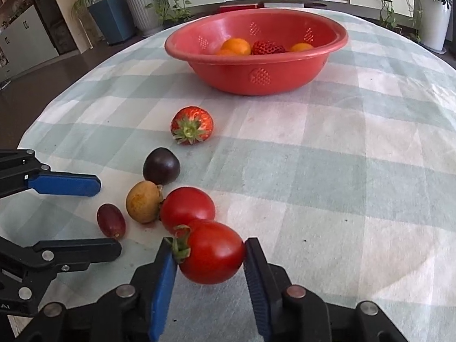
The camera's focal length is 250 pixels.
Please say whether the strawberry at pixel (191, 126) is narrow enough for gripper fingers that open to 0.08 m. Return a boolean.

true

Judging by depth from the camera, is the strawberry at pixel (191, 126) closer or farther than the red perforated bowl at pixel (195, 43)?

closer

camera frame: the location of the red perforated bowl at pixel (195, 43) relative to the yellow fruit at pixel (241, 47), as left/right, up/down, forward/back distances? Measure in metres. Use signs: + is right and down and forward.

-0.052, -0.020, 0.026

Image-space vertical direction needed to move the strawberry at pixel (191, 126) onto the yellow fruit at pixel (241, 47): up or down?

up

